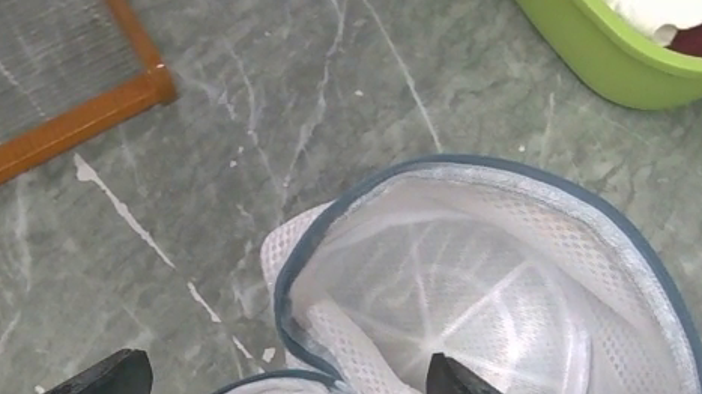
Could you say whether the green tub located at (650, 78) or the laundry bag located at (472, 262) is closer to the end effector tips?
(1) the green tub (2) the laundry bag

2

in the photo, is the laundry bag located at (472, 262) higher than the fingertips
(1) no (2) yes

2

